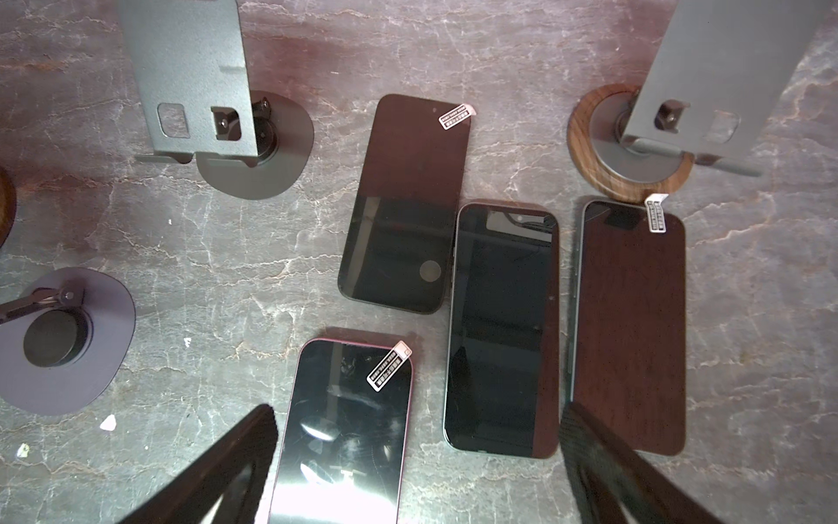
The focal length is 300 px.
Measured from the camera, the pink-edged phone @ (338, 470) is 0.17 m away.
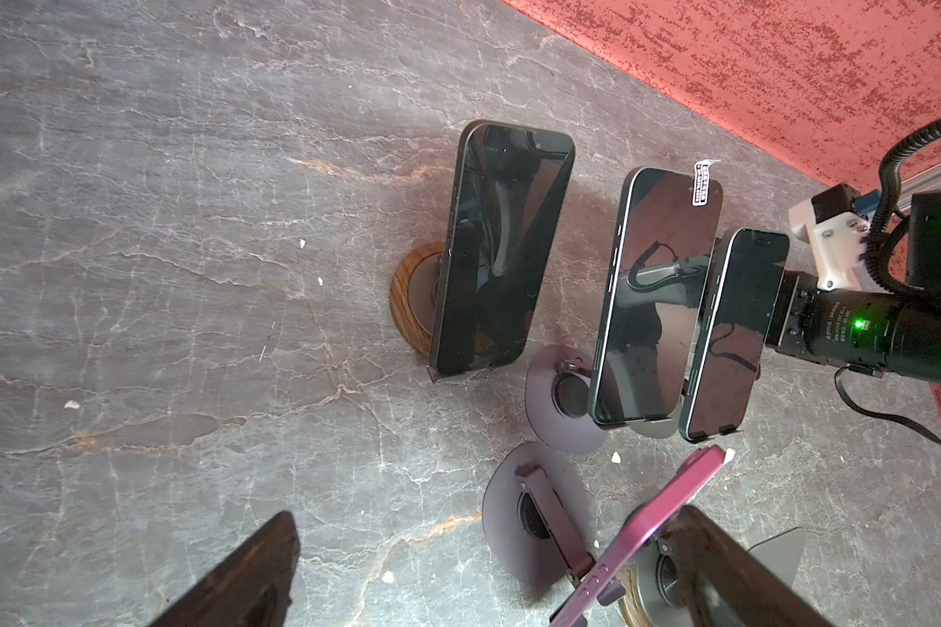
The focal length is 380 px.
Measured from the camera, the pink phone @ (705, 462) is 0.16 m away.
